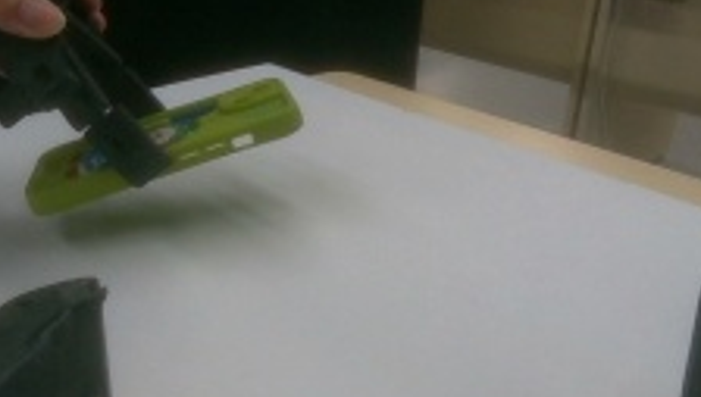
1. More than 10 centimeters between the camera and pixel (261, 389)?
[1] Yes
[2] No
[1]
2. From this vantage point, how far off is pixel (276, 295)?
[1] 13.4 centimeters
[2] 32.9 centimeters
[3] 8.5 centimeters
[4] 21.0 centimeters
[2]
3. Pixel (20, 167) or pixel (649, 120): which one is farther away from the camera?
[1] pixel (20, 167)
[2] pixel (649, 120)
[2]
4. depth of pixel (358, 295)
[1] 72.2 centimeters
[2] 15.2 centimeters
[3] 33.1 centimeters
[3]
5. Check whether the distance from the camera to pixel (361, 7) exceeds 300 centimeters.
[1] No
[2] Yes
[1]
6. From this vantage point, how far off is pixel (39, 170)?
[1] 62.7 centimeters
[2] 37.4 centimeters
[2]
